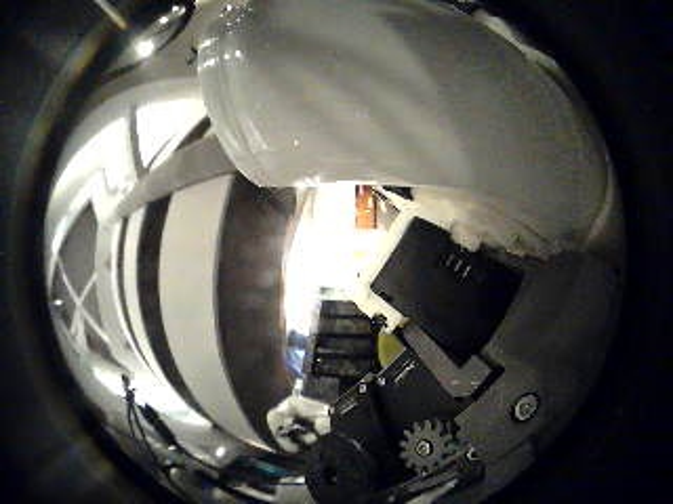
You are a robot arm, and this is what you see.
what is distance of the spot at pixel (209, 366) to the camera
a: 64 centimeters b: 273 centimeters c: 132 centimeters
c
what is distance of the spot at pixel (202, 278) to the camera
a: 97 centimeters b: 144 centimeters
b
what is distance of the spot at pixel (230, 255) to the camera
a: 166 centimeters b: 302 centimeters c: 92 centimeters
a
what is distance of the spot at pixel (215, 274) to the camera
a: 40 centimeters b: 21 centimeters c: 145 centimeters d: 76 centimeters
c
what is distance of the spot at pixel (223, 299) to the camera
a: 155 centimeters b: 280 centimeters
a
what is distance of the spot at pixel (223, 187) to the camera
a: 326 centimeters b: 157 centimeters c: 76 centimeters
b
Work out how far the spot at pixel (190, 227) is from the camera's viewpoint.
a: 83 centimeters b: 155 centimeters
b
